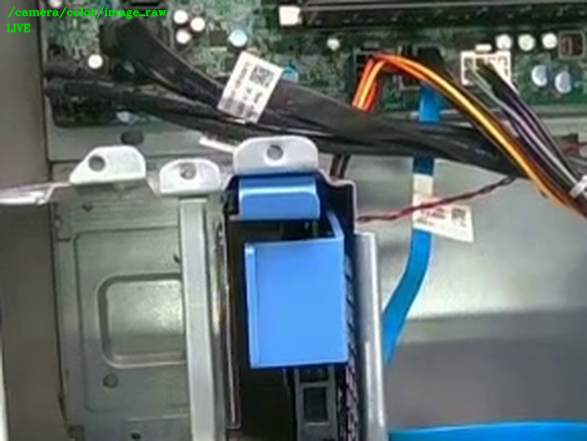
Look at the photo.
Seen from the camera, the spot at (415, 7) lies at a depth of 28.5 cm.
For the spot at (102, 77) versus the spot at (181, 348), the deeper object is the spot at (181, 348).
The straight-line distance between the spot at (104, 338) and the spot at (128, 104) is 11.0 cm.
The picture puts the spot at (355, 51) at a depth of 28.4 cm.
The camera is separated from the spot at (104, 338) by 32.1 cm.
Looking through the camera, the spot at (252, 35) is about 30.1 cm away.
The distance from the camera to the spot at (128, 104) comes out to 25.2 cm.
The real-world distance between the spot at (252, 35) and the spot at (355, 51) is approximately 4.3 cm.
